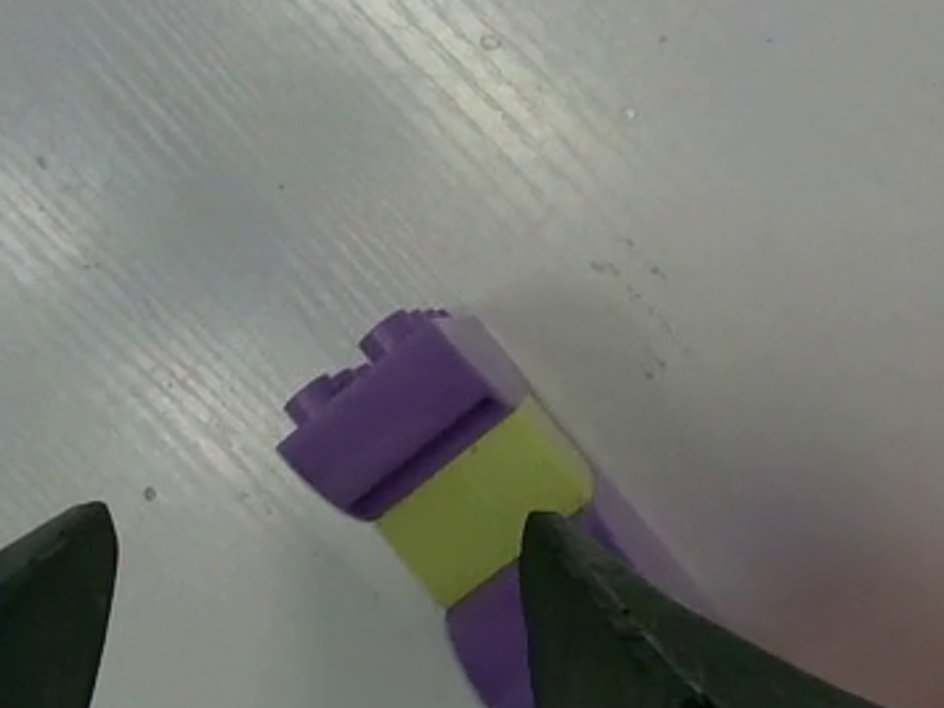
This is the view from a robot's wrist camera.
**To put the purple brick at (x=377, y=422) at the yellow-green brick at (x=454, y=529), which way in the frame must it move? Answer with up or down. Return JSON.**
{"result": "down"}

**Right or left — which way should the gripper go to back away from the yellow-green brick at (x=454, y=529)? Return JSON.**
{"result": "left"}

